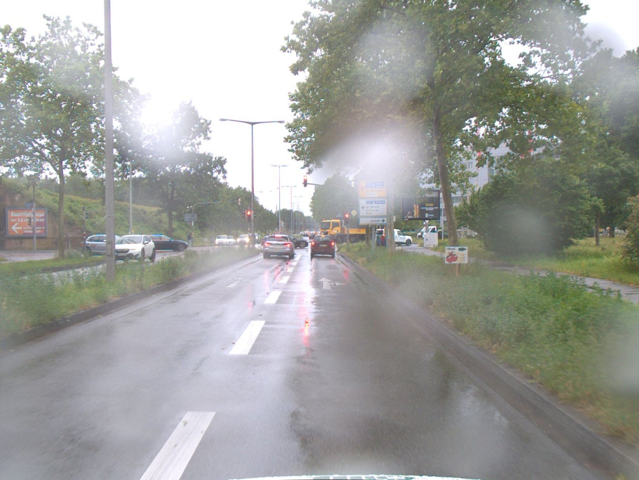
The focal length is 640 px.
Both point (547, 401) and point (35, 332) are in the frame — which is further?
point (35, 332)

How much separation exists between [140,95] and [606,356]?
34339 millimetres

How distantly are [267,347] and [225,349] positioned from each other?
58 cm

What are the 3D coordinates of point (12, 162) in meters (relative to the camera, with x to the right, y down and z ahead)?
(-16.55, -3.99, 35.09)

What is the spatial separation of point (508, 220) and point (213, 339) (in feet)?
90.7

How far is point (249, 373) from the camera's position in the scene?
7.27 meters

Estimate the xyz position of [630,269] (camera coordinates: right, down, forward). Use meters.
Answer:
(11.18, 1.02, 22.99)

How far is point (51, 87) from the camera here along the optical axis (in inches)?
1275

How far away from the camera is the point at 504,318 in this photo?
7.90 metres

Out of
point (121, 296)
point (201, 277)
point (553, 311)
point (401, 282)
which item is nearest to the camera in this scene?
point (553, 311)

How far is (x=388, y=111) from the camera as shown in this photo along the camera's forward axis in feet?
102

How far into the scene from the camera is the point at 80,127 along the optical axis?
111ft

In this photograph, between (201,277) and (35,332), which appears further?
(201,277)

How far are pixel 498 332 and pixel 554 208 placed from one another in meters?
27.3

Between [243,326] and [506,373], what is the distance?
5.14 m

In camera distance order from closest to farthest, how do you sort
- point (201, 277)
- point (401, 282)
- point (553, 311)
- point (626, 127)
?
point (553, 311) → point (401, 282) → point (201, 277) → point (626, 127)

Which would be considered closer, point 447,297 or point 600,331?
point 600,331

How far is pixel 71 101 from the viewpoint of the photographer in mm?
32628

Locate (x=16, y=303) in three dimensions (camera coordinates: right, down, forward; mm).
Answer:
(-4903, 986, 10539)

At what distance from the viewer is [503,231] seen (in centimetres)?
3502

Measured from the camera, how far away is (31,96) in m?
34.2

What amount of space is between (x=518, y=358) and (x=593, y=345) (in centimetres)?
113

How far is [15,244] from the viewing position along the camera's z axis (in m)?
65.9
